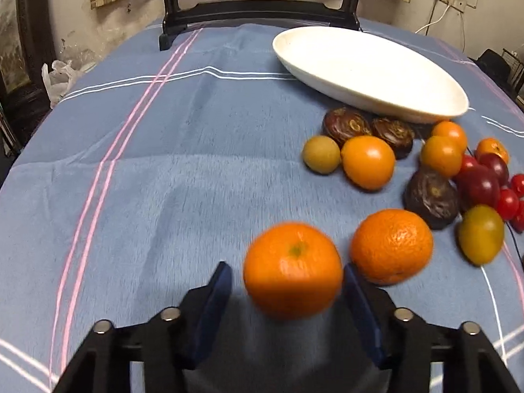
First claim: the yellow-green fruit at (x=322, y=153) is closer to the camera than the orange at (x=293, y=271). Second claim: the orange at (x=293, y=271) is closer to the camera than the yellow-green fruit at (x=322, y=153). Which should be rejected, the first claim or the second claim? the first claim
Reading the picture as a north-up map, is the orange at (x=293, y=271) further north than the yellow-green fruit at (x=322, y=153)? no
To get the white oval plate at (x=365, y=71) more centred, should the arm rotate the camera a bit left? no
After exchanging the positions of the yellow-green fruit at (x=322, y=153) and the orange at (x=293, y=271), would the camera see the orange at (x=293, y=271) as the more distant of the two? yes
